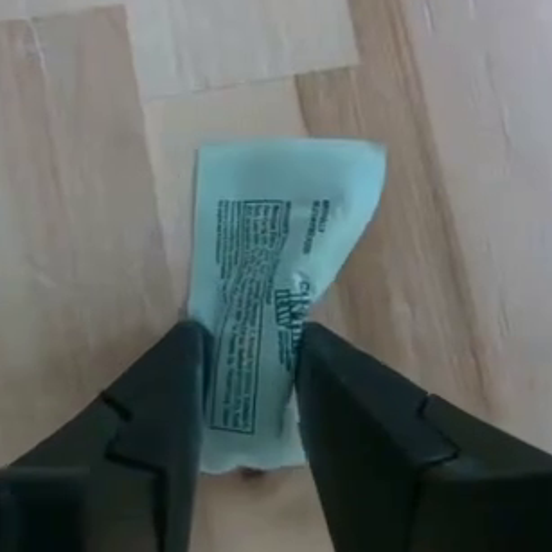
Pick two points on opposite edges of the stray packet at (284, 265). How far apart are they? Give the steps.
Physical size ≈ 6.0 cm
Edge pixels: (273, 468), (292, 141)
Size in pixels = √((292 - 273)² + (468 - 141)²) = 328 px
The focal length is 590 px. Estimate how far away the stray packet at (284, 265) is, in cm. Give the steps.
Distance = focal length × physical size / size in pixels = 590 × 6.0 / 328 = 10.8 cm
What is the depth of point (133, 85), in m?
0.111
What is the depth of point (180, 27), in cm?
11.1
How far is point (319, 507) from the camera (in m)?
0.110
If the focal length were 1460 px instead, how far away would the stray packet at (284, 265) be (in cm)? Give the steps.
Distance = focal length × physical size / size in pixels = 1460 × 6.0 / 328 = 26.7 cm
